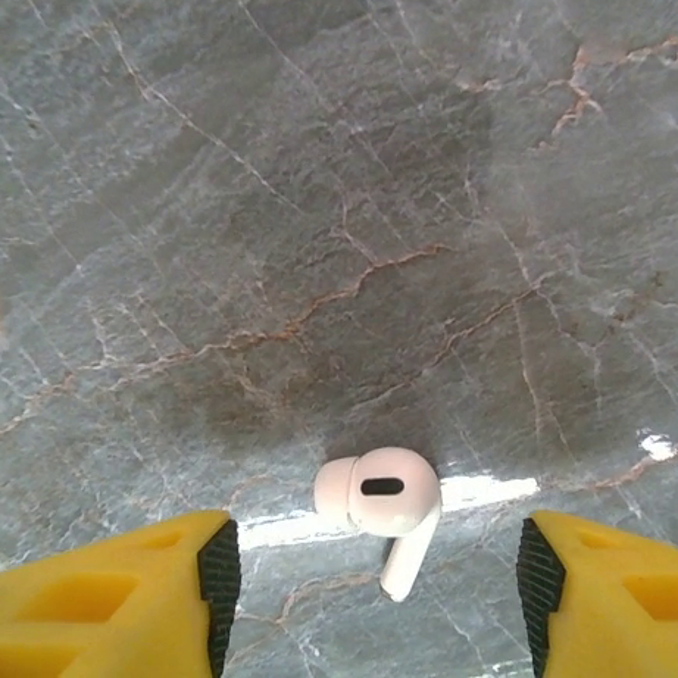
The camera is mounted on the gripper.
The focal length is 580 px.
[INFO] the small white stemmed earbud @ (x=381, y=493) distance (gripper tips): 7 mm
